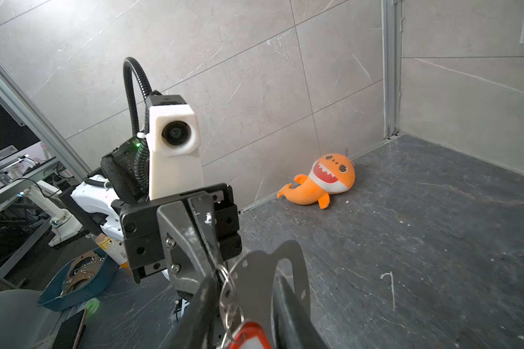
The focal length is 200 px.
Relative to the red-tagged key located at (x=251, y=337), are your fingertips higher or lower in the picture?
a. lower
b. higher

b. higher

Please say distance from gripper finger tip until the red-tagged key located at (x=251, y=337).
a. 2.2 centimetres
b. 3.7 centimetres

b. 3.7 centimetres

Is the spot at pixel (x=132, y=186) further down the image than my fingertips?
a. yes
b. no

b. no

